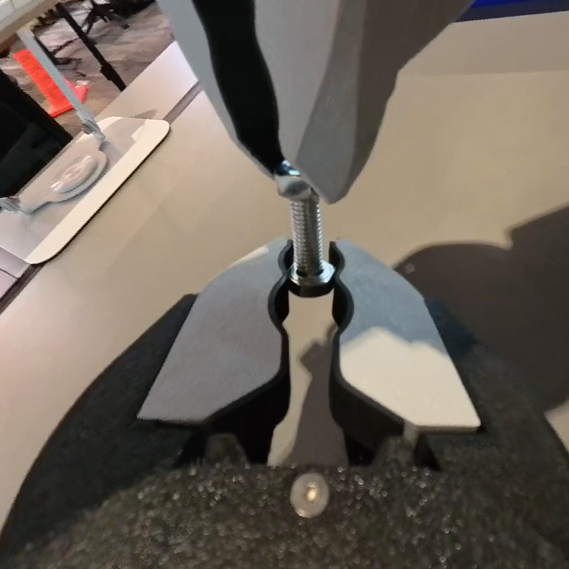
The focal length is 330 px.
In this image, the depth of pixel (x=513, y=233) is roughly 19.5 centimeters.
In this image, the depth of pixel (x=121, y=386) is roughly 7.3 centimeters.
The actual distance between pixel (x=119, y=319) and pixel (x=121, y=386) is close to 23.5 centimeters.
